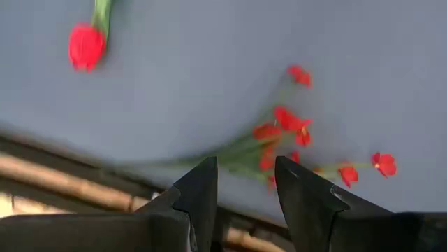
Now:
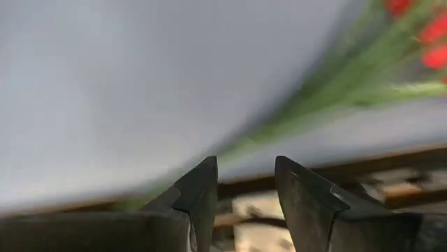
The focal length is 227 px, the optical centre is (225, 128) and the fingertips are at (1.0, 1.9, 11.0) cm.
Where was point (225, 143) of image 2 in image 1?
[166, 161]
